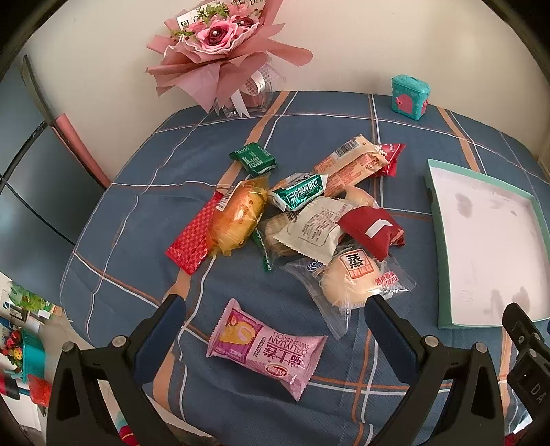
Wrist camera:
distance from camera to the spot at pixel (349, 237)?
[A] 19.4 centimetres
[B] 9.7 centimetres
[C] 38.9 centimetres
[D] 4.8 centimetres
A
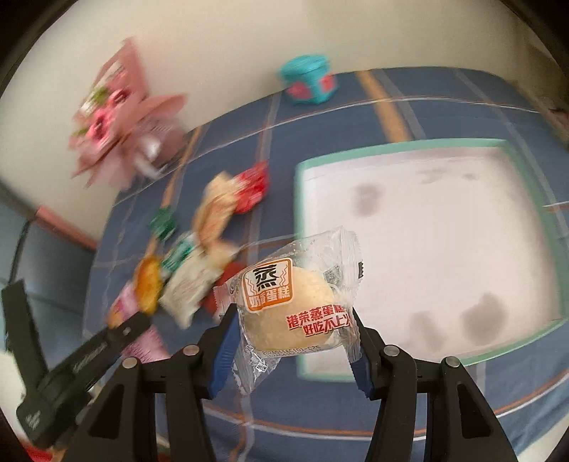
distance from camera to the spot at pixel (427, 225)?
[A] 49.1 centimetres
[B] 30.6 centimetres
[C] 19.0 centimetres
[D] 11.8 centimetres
C
